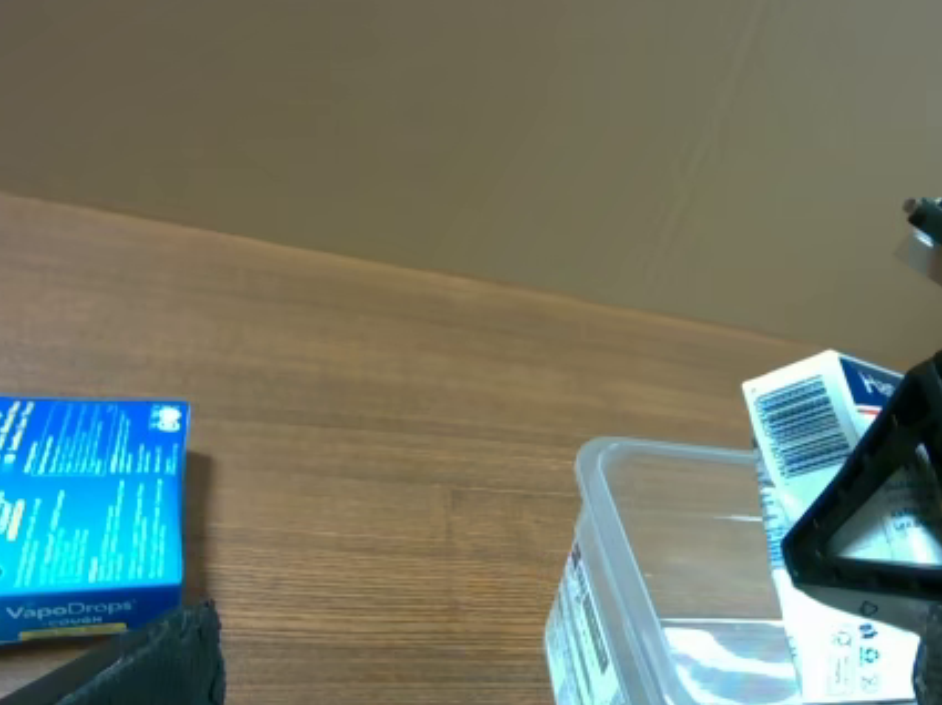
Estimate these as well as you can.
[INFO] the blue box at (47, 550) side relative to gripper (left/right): Left.
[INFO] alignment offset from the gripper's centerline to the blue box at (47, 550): Left: 182 mm; down: 89 mm.
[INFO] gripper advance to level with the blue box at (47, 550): 126 mm.
